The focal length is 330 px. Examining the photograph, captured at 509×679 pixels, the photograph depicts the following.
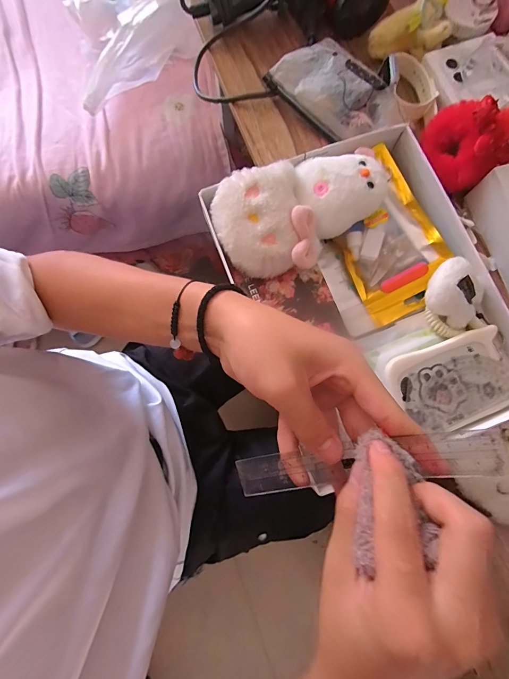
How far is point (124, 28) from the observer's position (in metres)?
0.51

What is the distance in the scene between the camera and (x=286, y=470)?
0.23 metres

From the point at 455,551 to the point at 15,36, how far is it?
1.02 meters

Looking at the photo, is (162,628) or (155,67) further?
(162,628)

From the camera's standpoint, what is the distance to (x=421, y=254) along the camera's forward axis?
345 millimetres

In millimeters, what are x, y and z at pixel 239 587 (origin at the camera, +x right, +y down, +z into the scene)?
(-44, 746, 1002)

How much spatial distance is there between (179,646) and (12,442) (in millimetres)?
1091

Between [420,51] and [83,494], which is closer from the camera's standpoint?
[83,494]

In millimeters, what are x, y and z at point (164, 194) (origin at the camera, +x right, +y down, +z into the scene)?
(-171, -275, 632)

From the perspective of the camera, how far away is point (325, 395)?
22.4 cm

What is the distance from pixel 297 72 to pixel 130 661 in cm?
57.5

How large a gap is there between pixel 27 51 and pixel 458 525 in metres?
0.98

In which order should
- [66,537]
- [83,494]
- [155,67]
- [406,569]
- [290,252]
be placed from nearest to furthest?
[406,569], [66,537], [83,494], [290,252], [155,67]

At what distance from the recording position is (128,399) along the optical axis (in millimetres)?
411

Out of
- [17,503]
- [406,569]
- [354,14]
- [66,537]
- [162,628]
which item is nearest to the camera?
[406,569]

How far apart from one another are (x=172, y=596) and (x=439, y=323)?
1162 mm

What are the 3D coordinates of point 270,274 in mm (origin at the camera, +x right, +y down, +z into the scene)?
(16, -63, 328)

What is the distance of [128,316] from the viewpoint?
0.28m

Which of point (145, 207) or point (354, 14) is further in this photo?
point (145, 207)

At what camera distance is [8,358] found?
275 mm

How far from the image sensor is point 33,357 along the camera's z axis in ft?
1.02

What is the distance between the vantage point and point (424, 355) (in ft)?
1.00

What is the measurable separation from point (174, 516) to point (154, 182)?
555mm
